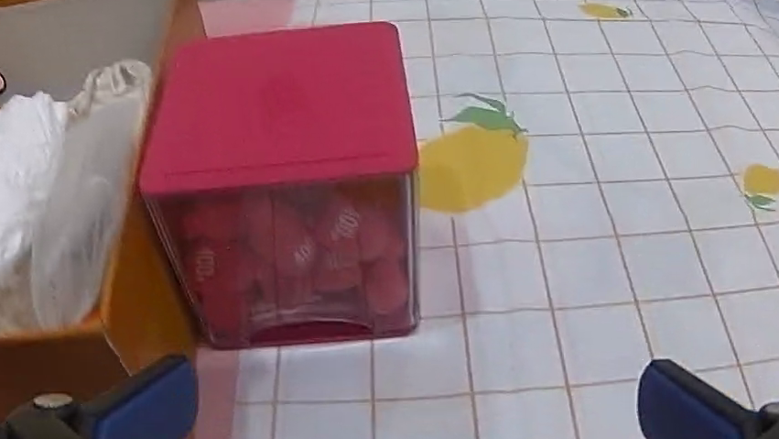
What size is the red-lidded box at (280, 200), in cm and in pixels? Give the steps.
Physical span ≈ 15.7 cm
Edges: (266, 33), (293, 342)
Apparent span = √((293 - 266)² + (342 - 33)²) = 310 px
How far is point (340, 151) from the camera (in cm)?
27.5
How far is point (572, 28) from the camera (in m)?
0.55
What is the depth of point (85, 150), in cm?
32.3
